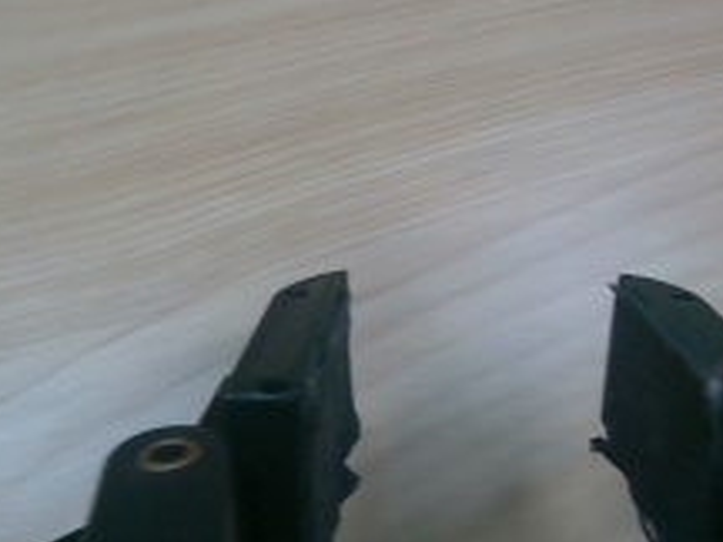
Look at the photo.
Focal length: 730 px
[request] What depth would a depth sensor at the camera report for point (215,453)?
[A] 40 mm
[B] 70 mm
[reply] [B]
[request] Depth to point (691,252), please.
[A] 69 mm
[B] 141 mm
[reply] [B]
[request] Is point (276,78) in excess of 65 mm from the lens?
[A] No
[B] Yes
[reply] [B]
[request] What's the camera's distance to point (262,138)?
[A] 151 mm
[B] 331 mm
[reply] [A]
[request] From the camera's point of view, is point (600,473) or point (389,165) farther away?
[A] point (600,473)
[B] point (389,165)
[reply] [B]
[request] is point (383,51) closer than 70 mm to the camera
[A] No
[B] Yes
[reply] [A]
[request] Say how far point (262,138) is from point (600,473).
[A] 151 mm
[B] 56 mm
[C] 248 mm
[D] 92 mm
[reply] [D]
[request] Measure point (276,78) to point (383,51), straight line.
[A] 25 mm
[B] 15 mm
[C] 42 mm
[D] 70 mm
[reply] [A]
